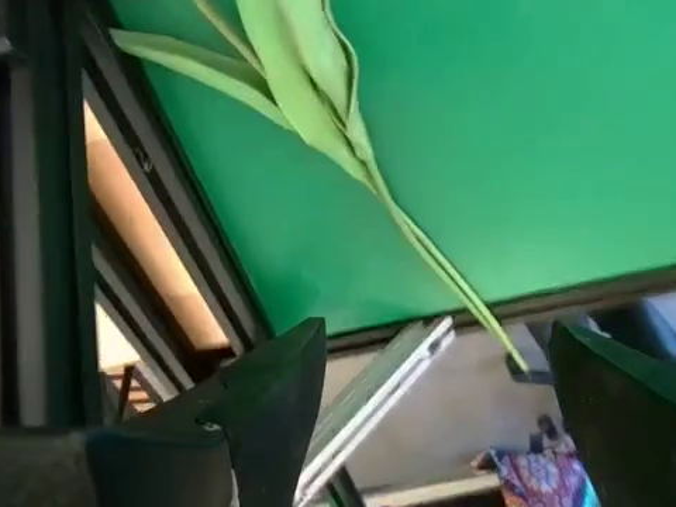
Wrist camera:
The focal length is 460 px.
**Question:** remaining gripper advance to the green leaf at pixel column 218, row 71 (mm)?
**Answer:** 110

**Question:** What left-right shift would put the TCP in line with the green leaf at pixel column 218, row 71 (mm)? Positive means left.
**Answer:** 79

**Question:** Is the green leaf at pixel column 218, row 71 higher or lower than the gripper's aim point in the wrist camera, and by what distance (mm)? Count up as positive.
**Answer:** 64

